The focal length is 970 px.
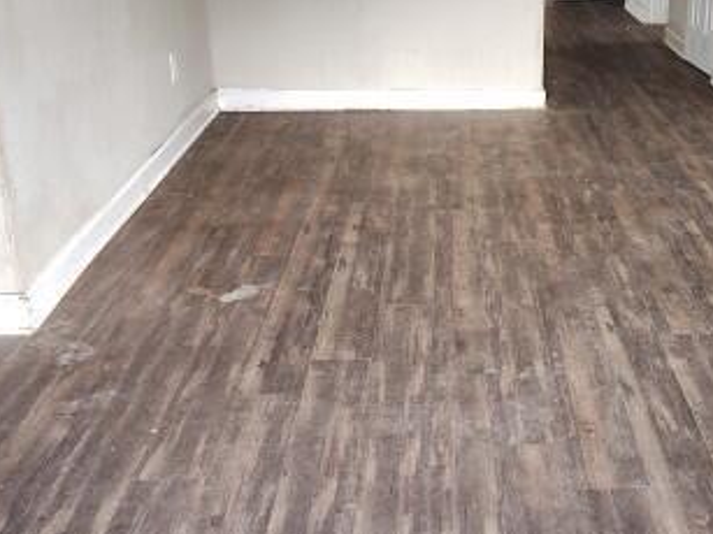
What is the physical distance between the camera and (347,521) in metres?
2.15

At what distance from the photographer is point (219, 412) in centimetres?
259

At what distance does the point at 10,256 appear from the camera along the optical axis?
300 cm

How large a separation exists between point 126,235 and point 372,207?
3.03 feet

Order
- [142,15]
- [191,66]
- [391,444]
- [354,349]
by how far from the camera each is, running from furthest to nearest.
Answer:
[191,66]
[142,15]
[354,349]
[391,444]

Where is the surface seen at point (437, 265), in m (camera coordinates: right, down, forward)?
(0.28, 0.00, 3.34)

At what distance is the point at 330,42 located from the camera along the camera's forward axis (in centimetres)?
522

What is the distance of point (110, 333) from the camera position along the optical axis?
9.96ft

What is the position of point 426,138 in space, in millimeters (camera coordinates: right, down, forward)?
(345, -637, 4753)

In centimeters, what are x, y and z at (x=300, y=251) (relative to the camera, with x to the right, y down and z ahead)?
(-19, -6, 351)

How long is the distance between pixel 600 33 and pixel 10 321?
519cm

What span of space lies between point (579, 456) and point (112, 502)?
105 cm

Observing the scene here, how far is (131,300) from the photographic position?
324 cm

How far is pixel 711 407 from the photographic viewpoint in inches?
96.1

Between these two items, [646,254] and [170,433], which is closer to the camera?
[170,433]

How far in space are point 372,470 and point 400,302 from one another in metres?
0.87

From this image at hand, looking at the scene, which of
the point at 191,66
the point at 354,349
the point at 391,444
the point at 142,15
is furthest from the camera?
the point at 191,66

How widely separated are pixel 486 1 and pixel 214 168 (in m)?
1.74

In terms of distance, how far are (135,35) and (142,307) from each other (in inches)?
54.9

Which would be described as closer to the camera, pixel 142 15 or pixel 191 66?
pixel 142 15

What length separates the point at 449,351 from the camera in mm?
2792

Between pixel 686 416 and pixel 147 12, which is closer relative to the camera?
pixel 686 416

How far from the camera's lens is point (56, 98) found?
326 cm
